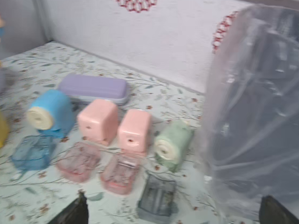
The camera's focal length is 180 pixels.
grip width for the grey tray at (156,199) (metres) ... 0.06
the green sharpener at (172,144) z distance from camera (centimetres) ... 32
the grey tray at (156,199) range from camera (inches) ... 13
